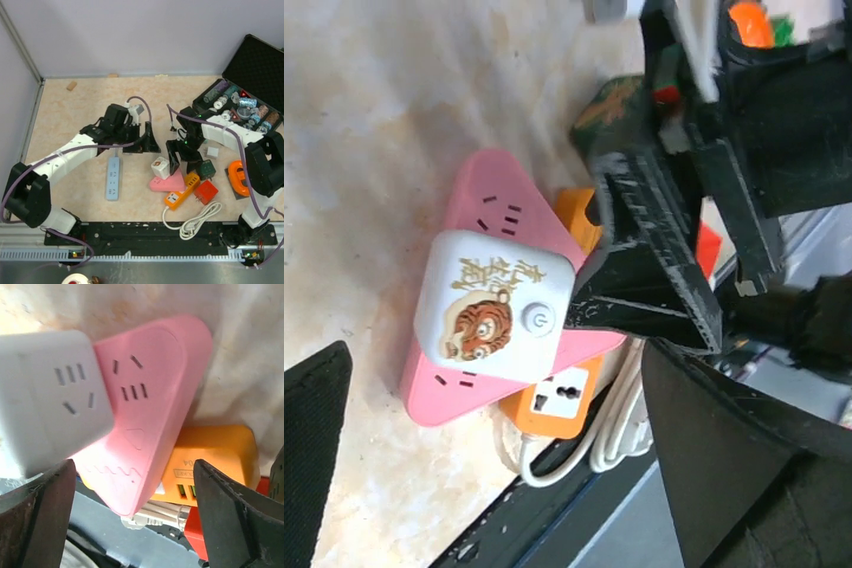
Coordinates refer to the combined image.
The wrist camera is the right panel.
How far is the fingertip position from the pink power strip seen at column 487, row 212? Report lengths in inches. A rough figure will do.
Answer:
5
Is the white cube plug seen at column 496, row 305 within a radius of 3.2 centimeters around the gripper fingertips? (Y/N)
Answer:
N
